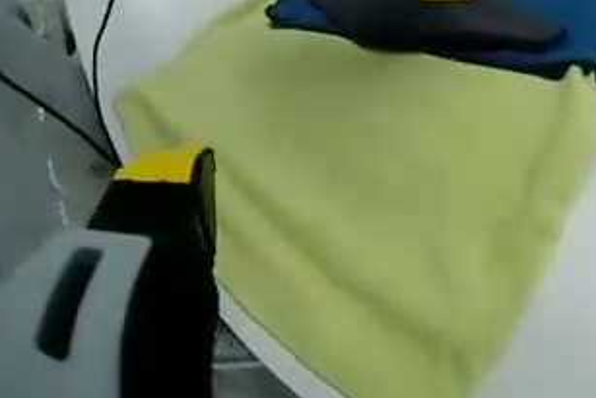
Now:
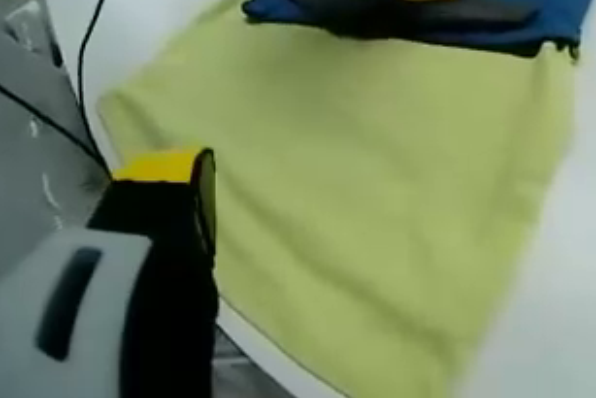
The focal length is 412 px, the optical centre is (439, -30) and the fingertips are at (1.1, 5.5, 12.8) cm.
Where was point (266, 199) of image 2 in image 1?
[280, 203]
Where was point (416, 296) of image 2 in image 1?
[431, 304]
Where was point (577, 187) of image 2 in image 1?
out of view
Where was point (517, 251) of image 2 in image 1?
[537, 267]
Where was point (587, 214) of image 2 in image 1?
out of view
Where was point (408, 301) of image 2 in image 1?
[423, 309]
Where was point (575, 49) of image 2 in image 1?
out of view
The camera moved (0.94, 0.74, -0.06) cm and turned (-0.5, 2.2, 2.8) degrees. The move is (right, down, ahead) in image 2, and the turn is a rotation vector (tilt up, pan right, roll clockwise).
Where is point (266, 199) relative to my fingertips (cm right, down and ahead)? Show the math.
In image 1: (280, 203)
Lens distortion: too large to triangulate
Depth by eye ≈ 19.7 cm
Right of the camera ≈ -10.1 cm
Down from the camera ≈ 13.3 cm
From the fingertips = (right, down, depth) − fingertips = (-10.1, 13.3, 19.7) − (1.1, 5.5, 12.8) = (-11.2, 7.8, 6.9) cm
Between the fingers? no
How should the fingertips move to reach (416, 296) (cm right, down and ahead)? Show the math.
In image 1: (431, 304)
Lens distortion: too large to triangulate
Depth by eye ≈ 14.4 cm
Right of the camera ≈ -1.1 cm
Down from the camera ≈ 14.9 cm
From the fingertips = (right, down, depth) − fingertips = (-1.1, 14.9, 14.4) − (1.1, 5.5, 12.8) = (-2.2, 9.4, 1.6) cm
Between the fingers? no
